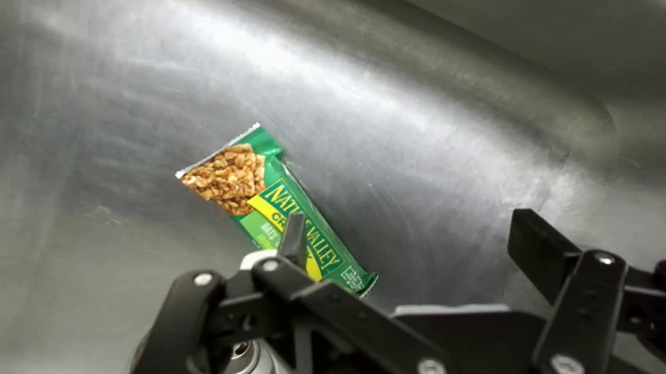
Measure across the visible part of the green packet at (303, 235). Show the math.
Physical span ≈ 12.5 cm
Opposite edges: (218, 150), (361, 294)
Apparent span = √((361 - 218)² + (294 - 150)²) = 203 px
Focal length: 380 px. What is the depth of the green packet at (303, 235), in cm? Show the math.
Depth = focal length · physical span / apparent span = 380 · 12.5 / 203 = 23.4 cm
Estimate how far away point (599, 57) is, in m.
0.17
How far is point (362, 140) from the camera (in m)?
0.24
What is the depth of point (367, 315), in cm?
8.4
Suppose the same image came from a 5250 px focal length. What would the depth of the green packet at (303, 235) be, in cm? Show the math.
Depth = focal length · physical span / apparent span = 5250 · 12.5 / 203 = 323.3 cm
